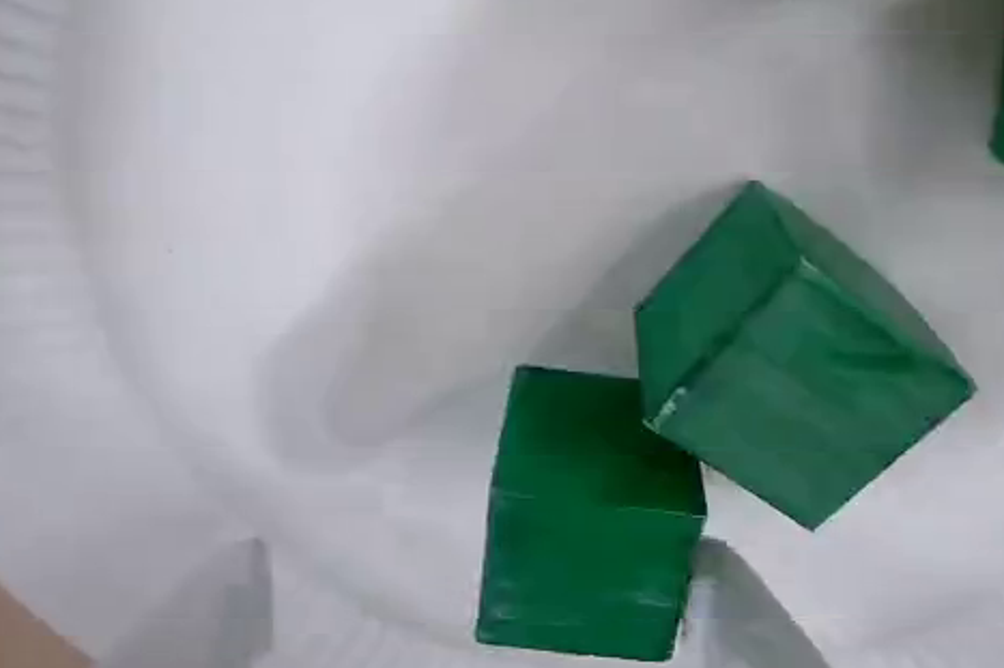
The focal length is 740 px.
the green block at (594, 503) depth value - 7.8 cm.
length of the green block at (594, 503) - 3.2 cm.
required jaw opening for the green block at (594, 503) - 2.2 cm.
